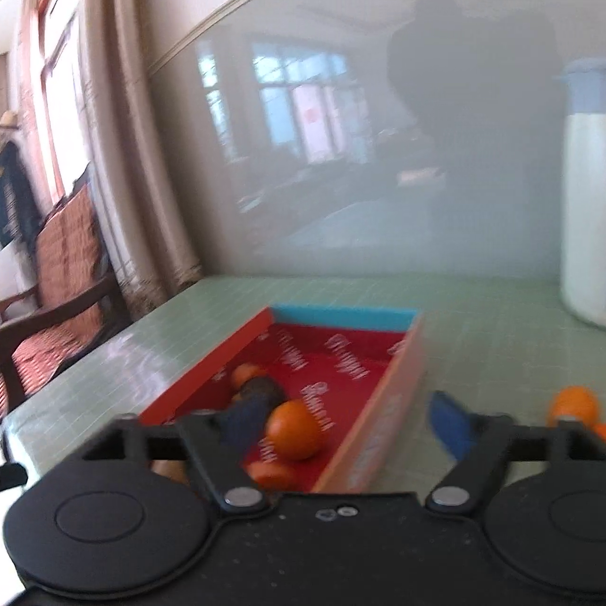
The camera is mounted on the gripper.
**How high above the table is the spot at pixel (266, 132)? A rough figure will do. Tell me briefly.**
Its height is 10 in.

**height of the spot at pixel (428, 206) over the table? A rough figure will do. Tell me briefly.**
Its height is 4 in.

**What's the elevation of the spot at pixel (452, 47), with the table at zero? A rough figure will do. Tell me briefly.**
Its height is 12 in.

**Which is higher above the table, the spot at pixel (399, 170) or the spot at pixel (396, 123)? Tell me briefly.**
It's the spot at pixel (396, 123).

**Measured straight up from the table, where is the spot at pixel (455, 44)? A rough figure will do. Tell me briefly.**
Its height is 12 in.

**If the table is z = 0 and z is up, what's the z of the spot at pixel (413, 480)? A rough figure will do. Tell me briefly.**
It's 0 in up.

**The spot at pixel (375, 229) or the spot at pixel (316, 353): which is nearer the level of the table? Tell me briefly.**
It's the spot at pixel (316, 353).

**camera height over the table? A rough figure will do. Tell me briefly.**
It's 8 in up.

